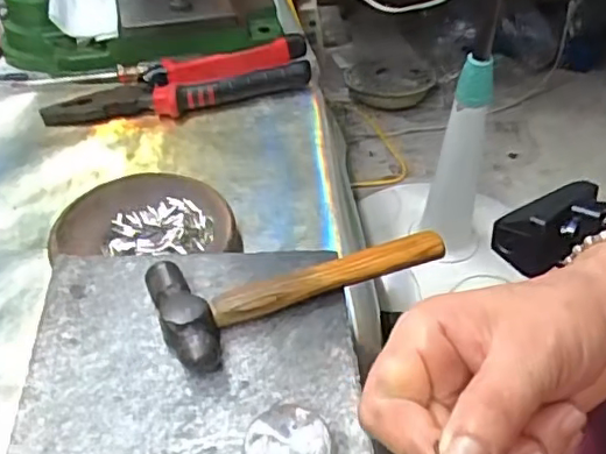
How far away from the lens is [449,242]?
3.572 ft

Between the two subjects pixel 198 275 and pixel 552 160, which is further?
pixel 552 160

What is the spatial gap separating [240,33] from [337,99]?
0.905m

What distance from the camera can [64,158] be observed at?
20.22 inches

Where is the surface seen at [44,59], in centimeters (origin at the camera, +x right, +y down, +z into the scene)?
(-23.2, -15.0, 61.8)

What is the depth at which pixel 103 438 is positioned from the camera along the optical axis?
28.8cm

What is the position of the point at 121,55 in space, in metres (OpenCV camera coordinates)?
(-0.159, -0.151, 0.601)

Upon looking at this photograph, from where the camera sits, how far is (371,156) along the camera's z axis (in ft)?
4.589

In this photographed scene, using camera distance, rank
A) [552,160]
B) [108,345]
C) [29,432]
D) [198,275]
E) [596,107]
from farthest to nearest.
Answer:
[596,107] > [552,160] > [198,275] > [108,345] > [29,432]

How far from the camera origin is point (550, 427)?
0.775 ft

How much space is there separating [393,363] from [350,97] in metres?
1.305

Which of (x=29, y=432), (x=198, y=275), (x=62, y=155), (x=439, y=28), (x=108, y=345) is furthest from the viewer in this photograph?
(x=439, y=28)

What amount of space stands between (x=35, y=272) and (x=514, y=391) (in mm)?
321

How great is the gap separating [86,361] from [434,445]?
17.1 centimetres

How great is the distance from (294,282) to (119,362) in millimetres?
90

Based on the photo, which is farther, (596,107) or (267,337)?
(596,107)

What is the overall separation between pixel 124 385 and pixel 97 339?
0.031 m

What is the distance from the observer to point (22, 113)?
55.7 centimetres

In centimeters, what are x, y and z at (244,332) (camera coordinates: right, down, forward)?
(-2.8, 5.1, 32.8)

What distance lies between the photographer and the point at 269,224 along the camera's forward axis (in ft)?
1.537

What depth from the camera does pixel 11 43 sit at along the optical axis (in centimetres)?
63.4

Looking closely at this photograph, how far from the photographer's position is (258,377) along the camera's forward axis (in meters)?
0.311
